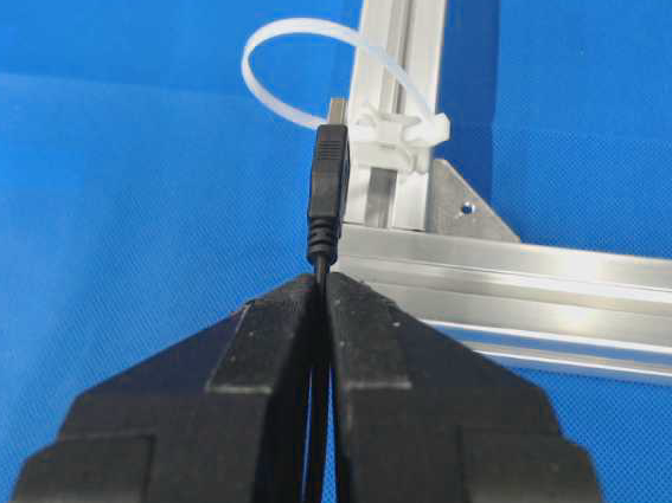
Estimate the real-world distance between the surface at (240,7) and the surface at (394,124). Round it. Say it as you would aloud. Eleven centimetres
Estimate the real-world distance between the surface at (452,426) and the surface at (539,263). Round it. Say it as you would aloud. Fifteen centimetres
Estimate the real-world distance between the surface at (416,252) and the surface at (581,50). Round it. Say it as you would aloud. Thirteen centimetres
